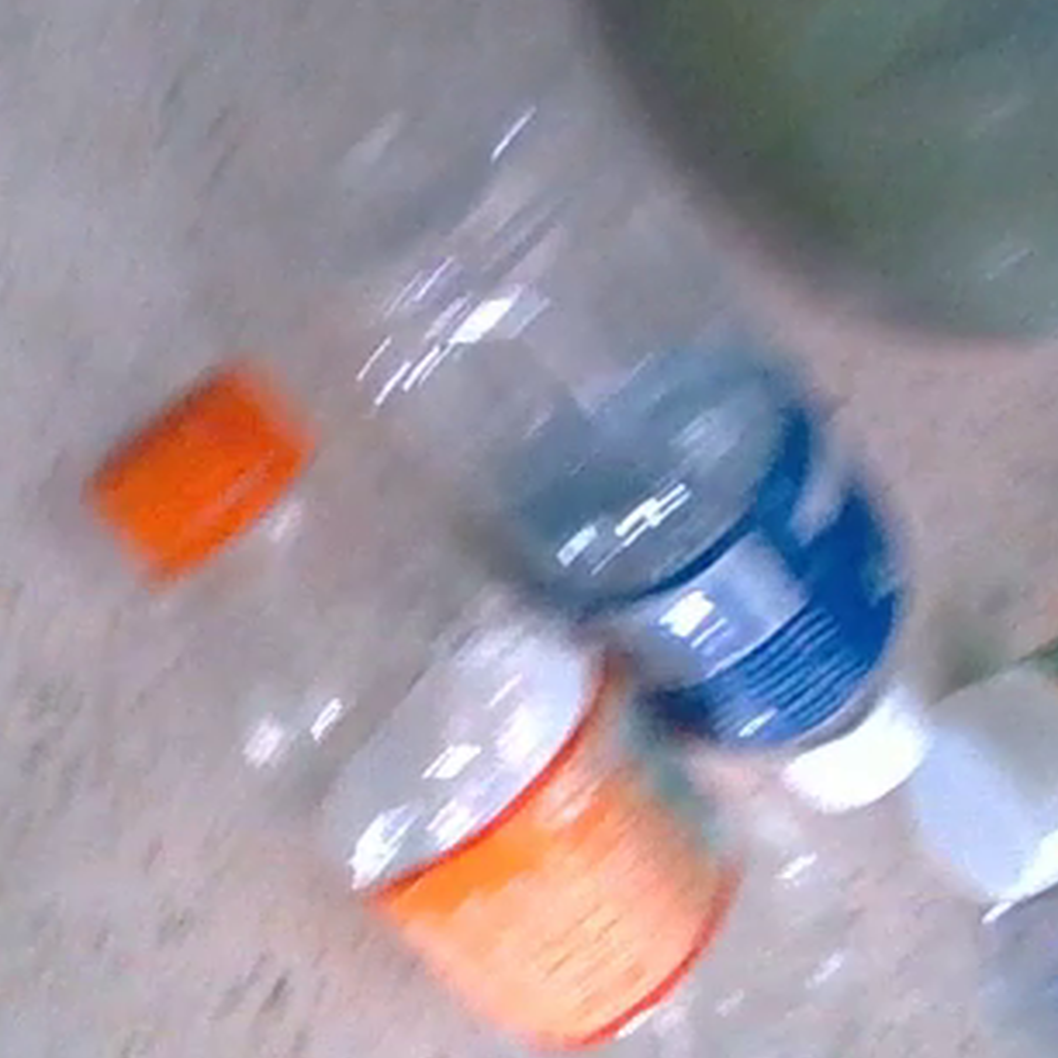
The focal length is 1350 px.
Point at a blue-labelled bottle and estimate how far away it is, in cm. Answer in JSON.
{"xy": [558, 354], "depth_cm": 22.9}
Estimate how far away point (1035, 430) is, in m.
0.33
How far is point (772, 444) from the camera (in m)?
0.22
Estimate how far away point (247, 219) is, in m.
0.24
